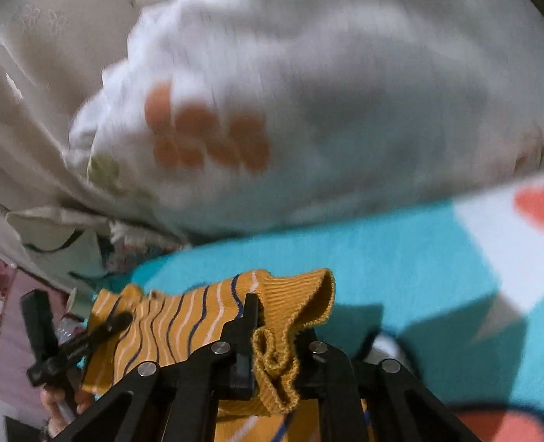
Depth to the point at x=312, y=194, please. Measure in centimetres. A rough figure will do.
16
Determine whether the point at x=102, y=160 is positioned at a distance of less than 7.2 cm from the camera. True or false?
False.
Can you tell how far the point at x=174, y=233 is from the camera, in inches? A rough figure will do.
16
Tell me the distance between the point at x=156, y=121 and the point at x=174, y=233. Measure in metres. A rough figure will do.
0.31
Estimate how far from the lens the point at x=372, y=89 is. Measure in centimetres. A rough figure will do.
8
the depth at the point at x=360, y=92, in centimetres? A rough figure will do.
8
